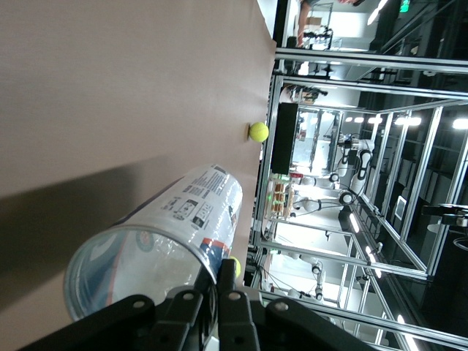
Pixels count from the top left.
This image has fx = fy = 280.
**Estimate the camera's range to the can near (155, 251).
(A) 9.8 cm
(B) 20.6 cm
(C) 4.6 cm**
B

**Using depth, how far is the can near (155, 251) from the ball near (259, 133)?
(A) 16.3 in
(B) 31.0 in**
B

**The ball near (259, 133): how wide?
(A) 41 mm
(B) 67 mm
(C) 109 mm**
B

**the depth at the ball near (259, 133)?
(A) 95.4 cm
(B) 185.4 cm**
A

